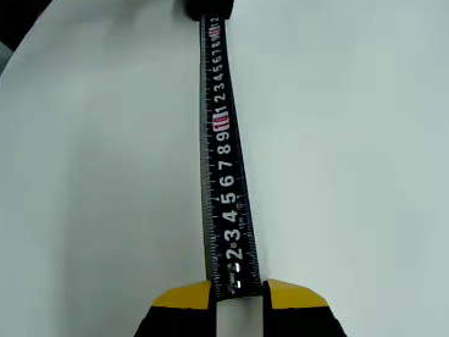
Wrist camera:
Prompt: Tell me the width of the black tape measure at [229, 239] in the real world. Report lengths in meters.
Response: I'd put it at 0.024 meters.

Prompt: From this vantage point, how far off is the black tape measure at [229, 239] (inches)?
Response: Roughly 4.9 inches.

